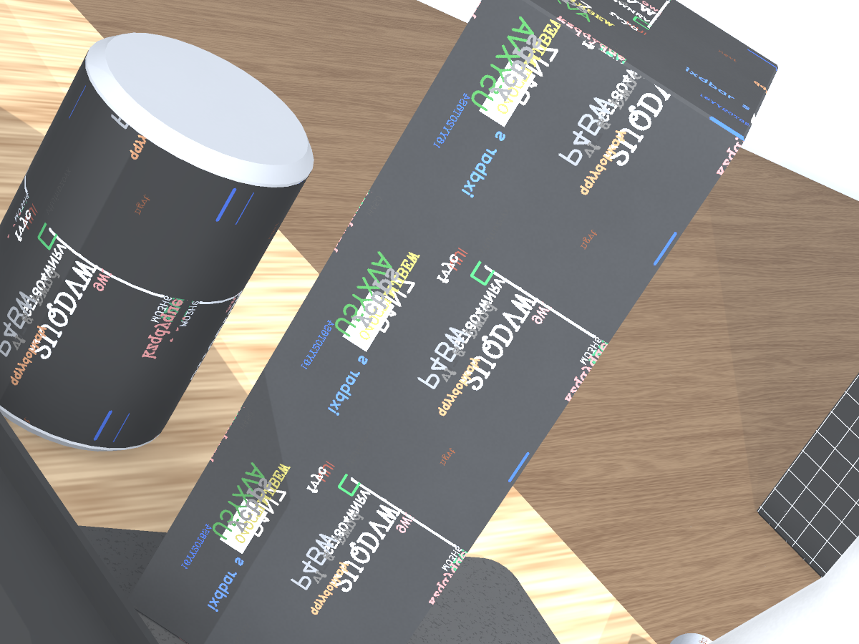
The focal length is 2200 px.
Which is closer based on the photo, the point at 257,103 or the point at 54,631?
the point at 54,631

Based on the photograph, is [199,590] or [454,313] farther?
[199,590]

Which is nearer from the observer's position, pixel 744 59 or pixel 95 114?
pixel 744 59

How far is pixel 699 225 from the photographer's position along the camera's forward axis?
12.869 feet

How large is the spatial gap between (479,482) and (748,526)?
2.510m

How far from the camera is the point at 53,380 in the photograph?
650 mm

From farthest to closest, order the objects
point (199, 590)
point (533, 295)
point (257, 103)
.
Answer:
point (257, 103), point (199, 590), point (533, 295)

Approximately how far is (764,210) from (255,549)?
364.5cm

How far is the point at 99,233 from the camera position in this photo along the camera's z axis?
24.78 inches

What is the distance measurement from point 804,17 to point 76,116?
3.776 m

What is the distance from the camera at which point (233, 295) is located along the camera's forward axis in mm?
659

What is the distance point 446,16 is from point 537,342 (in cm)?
363.8

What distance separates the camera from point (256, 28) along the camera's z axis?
360.9cm

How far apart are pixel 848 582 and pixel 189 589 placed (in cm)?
24.2

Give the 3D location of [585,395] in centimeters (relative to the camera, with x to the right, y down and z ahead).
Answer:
(22.0, 10.4, 311.1)

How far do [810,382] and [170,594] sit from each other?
3052mm

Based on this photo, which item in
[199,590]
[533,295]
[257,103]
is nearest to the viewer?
[533,295]

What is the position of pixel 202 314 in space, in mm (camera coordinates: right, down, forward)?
(-67, -2, 652)

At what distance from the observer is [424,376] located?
22.32 inches

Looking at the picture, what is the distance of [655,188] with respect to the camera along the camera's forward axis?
0.534 meters

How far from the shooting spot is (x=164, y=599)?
0.610 metres

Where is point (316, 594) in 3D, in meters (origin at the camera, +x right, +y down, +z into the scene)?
(-0.031, 0.074, 0.597)

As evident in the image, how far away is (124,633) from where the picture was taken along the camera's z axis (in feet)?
1.942
